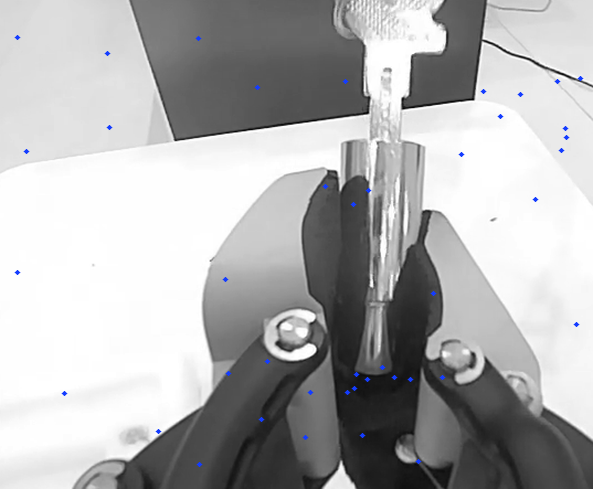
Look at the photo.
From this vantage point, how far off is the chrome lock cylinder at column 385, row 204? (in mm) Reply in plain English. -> 110 millimeters, roughly.
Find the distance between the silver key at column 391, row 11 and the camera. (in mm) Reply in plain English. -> It's 119 millimeters away.
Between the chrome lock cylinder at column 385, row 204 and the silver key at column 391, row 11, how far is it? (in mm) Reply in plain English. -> ~47 millimeters
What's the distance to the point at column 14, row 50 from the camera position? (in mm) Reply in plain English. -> It's roughly 2247 millimeters from the lens.
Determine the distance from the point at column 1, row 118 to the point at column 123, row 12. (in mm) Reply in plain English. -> It comes to 844 millimeters.
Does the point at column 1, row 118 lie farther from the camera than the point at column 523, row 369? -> yes
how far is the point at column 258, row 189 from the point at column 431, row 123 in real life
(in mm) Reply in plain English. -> That's roughly 215 millimeters.
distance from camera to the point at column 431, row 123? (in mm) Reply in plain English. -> It's 591 millimeters away.
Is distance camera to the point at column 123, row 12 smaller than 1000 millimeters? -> no
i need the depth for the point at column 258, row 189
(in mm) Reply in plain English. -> Roughly 540 millimeters from the viewpoint.
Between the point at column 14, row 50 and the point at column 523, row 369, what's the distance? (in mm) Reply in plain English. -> My estimate is 2587 millimeters.
